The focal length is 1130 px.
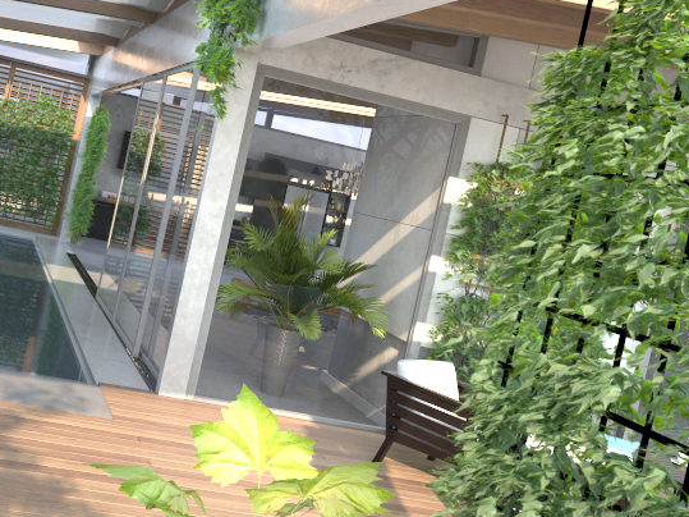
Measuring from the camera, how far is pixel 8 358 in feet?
29.9

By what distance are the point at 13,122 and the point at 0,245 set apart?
3.72 metres

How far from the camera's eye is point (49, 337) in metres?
10.6

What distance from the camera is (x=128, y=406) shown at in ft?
26.3

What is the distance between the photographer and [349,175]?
8999 mm

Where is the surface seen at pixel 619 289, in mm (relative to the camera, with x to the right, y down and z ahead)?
(711, 80, 3016)

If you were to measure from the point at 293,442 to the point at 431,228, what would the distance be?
7981 mm

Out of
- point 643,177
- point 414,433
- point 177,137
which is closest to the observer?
point 643,177

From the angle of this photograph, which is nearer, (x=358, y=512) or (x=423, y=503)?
(x=358, y=512)

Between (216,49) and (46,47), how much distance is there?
533 inches

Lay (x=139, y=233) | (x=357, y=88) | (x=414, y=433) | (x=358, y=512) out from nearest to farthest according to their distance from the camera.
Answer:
1. (x=358, y=512)
2. (x=414, y=433)
3. (x=357, y=88)
4. (x=139, y=233)

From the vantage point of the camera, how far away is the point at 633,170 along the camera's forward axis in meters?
3.15

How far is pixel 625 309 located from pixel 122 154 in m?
20.8

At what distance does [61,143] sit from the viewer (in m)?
21.1

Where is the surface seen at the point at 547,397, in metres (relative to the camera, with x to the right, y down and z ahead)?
(0.58, 0.40, 3.33)

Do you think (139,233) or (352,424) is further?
(139,233)

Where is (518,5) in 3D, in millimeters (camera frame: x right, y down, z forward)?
(1173, -1711, 7726)

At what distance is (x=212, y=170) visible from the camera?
28.2ft

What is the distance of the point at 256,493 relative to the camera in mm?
1168

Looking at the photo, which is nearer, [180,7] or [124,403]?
[124,403]

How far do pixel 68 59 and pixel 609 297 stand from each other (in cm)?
1936

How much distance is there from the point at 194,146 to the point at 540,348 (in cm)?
666

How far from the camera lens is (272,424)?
1.32 m
